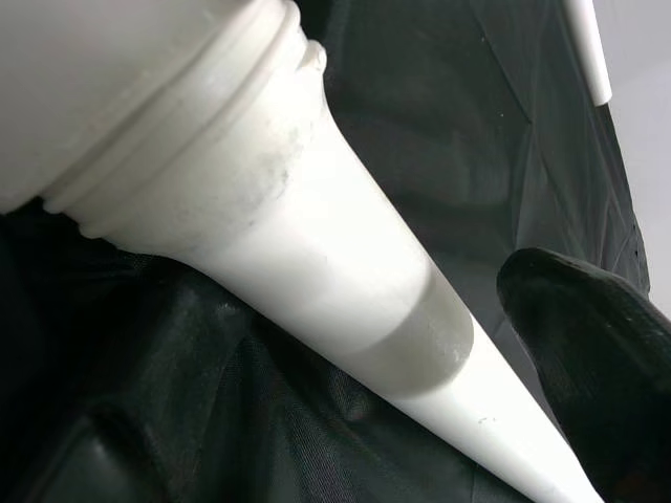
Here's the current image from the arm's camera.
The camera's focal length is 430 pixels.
Q1. Give the depth of the low leg located at 346,284 relative to the camera.
A1. 3.1 inches

Q2. Give the depth of the spot at pixel 218,344 relative to the camera.
A2. 2.8 inches

Q3. Give the depth of the spot at pixel 344,461 relative to the camera.
A3. 4.5 inches

